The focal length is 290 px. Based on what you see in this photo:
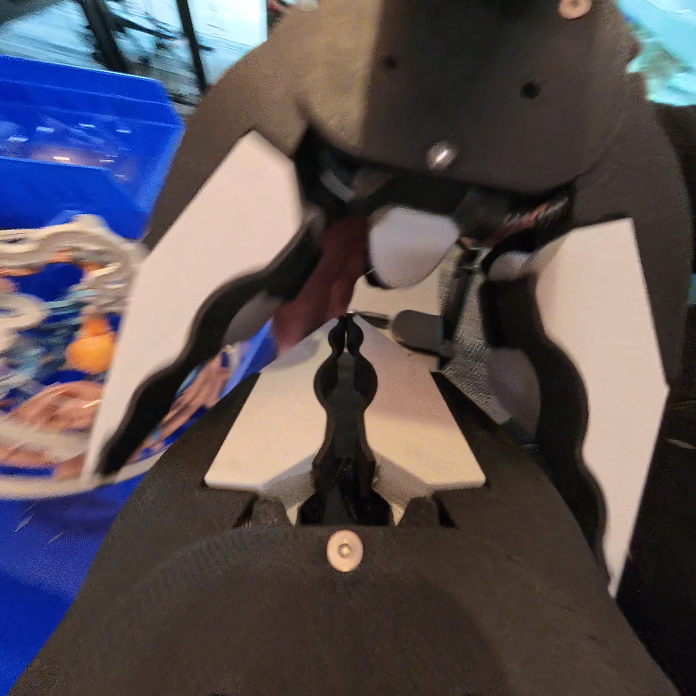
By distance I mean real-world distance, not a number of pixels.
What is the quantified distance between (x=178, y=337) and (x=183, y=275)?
0.58 inches

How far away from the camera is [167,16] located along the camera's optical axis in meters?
2.635

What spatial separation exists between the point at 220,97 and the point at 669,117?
297 millimetres

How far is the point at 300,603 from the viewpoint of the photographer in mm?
43

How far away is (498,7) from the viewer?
6.3 centimetres

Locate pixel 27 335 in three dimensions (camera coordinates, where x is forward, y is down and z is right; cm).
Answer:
(24.0, -1.0, -26.3)

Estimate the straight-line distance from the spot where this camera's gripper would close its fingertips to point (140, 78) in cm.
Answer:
51.2

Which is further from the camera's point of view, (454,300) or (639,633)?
(454,300)

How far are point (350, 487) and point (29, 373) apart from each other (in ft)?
0.819

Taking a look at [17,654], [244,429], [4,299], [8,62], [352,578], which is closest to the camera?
[352,578]

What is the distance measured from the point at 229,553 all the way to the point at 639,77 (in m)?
0.130

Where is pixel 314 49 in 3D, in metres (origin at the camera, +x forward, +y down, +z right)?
(0.065, -0.066, -0.007)

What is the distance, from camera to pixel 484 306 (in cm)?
10.0

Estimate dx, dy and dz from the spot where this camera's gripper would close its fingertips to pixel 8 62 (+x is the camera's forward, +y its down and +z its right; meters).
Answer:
(0.224, -0.352, -0.437)

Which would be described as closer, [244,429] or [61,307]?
[244,429]

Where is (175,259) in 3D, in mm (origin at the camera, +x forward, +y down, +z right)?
(70, -21, -41)

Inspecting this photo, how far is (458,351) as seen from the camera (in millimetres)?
1581

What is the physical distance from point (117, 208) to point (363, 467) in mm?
428

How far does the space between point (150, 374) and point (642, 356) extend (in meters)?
0.115

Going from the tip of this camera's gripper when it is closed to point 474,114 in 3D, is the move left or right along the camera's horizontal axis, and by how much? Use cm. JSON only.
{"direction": "right", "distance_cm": 2.7}

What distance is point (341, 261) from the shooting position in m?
0.122

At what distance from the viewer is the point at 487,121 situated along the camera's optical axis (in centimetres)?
6.3

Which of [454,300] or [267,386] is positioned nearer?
[267,386]

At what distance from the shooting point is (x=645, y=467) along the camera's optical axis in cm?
6.6

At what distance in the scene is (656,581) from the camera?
0.512ft

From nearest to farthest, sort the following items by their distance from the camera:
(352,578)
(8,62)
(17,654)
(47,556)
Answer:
(352,578), (17,654), (47,556), (8,62)

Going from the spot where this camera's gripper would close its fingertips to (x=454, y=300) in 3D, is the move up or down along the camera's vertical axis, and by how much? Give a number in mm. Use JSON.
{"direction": "up", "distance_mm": 52}
